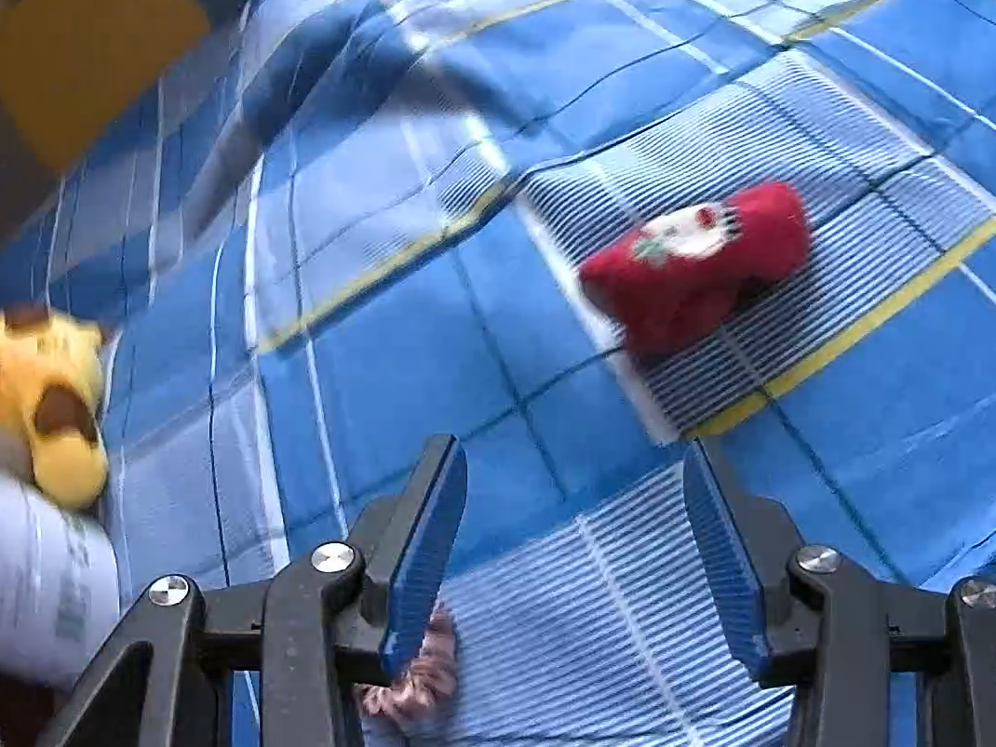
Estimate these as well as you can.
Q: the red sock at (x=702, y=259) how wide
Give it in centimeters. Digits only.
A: 4.2
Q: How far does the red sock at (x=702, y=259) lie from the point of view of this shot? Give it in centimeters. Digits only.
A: 18.1
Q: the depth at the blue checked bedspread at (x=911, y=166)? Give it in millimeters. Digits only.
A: 219
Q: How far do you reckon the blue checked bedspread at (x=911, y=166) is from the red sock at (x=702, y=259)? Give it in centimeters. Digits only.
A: 12.5
